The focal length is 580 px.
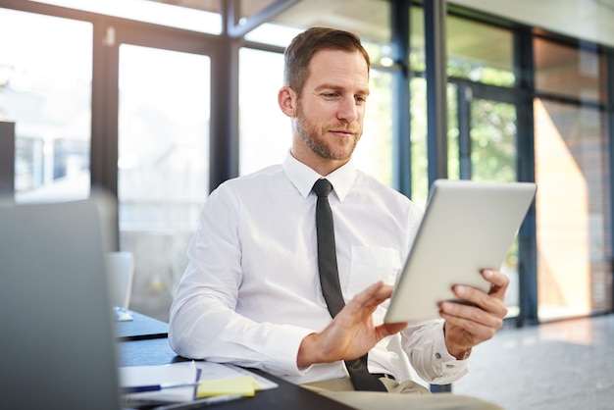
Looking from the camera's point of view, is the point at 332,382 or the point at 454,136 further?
the point at 454,136

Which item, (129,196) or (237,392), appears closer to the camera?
(237,392)

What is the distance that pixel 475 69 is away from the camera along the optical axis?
3428 mm

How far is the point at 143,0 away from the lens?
407 centimetres

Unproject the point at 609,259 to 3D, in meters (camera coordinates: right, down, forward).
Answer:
(1.20, 0.22, 2.28)

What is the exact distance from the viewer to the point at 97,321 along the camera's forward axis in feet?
1.68

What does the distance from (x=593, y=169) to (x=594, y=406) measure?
97 cm

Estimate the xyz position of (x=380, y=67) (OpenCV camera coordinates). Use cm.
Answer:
(57, -107, 446)

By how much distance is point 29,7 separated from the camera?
11.9 feet

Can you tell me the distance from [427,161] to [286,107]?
1.00 meters

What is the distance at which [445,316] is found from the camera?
1018mm

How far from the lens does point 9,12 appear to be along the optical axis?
358cm

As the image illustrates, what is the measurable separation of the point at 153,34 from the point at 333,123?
3020mm

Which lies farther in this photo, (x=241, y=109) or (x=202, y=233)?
(x=241, y=109)

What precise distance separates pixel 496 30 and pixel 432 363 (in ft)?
8.43

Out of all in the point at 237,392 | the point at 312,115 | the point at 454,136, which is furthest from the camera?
the point at 454,136

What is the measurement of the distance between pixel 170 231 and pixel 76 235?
368 centimetres

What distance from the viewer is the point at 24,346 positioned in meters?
0.52

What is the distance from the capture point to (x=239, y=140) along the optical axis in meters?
4.34

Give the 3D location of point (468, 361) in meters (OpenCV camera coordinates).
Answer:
(0.35, 0.34, 1.26)

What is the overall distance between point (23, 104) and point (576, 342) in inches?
133

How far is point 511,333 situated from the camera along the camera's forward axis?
304 centimetres

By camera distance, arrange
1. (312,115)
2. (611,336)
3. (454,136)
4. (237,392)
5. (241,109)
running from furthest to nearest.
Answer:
(241,109), (454,136), (611,336), (312,115), (237,392)
